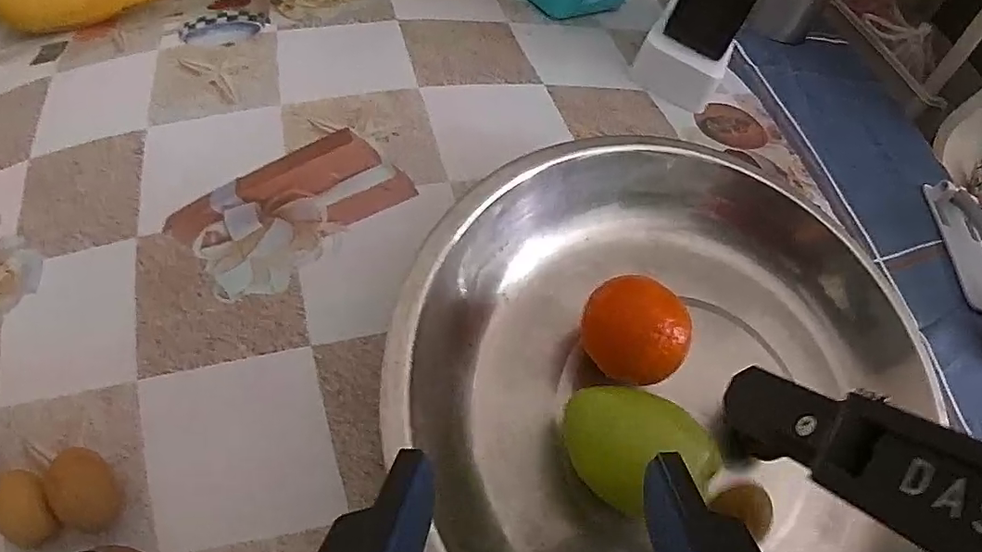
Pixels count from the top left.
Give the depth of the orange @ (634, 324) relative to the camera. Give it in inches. 7 inches
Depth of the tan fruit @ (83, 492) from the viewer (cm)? 13 centimetres
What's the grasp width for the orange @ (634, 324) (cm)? 4 centimetres
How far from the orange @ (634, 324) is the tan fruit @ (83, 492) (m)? 0.19 metres
